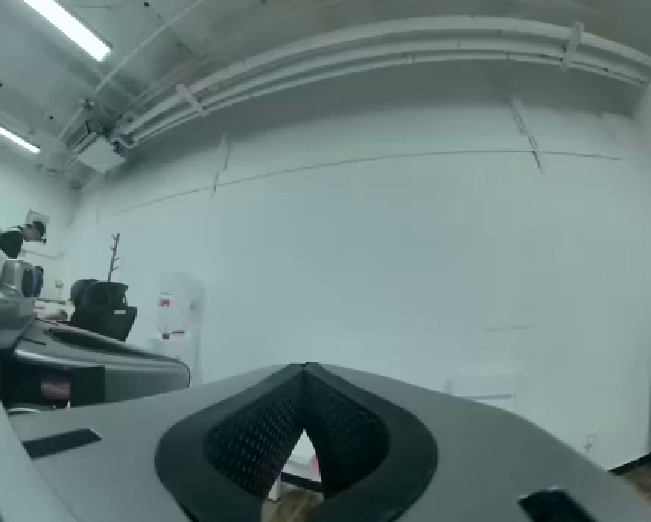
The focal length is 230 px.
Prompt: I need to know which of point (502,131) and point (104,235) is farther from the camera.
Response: Point (104,235).

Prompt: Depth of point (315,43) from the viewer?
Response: ~1.04 metres.

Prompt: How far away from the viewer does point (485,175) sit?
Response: ~1.15 metres.

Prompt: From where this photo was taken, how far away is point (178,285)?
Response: ~1.37 metres.

